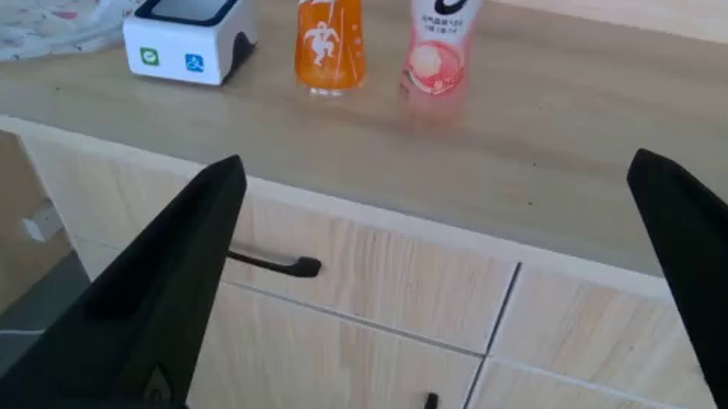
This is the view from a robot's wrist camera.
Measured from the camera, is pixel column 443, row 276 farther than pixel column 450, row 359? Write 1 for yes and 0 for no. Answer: 0
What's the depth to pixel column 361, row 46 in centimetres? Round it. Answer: I'd say 47 cm.
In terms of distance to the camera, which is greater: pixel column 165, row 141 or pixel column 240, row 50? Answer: I'd go with pixel column 240, row 50.
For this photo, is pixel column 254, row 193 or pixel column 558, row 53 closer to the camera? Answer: Pixel column 254, row 193 is closest.
